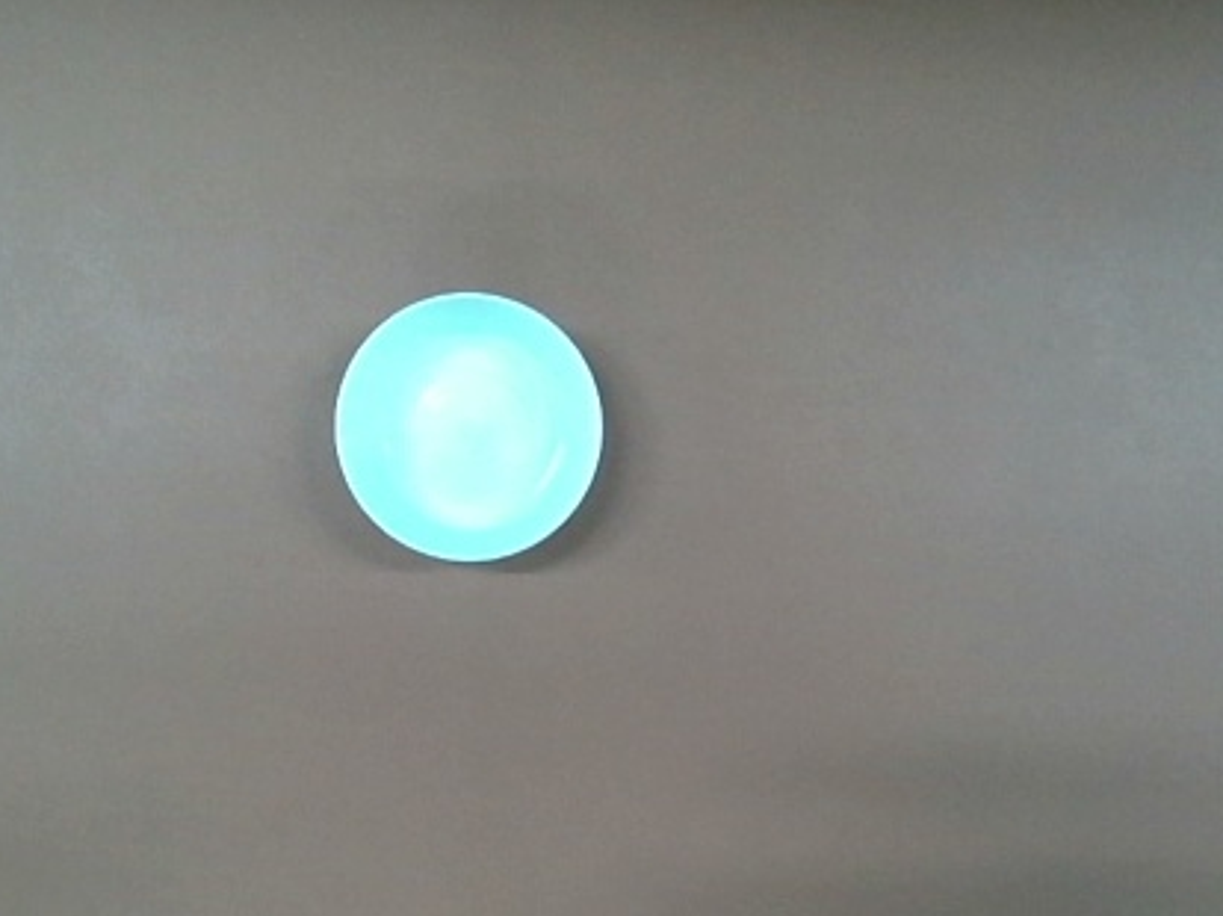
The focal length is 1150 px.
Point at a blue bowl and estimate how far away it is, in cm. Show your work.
Pixel: (468, 429)
Opposite edges: (335, 428), (604, 428)
Apparent size = 604 - 335 = 269 px
Real size ≈ 12.3 cm
Distance from the camera = focal length · real size / apparent size = 1150 · 12.3 / 269 = 52.6 cm
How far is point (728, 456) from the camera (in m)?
0.557
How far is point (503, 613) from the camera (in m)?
0.565
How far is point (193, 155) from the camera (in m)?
0.545
